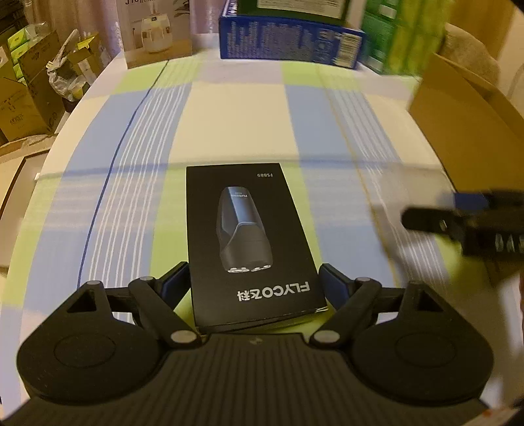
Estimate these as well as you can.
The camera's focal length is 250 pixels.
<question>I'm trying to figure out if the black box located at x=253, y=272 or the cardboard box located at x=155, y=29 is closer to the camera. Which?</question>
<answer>black box</answer>
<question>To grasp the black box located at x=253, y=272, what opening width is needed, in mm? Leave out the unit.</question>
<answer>71</answer>
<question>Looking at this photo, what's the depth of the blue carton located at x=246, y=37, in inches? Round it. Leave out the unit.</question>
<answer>14</answer>
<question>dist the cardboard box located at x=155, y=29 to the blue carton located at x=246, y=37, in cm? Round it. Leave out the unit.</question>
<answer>17</answer>
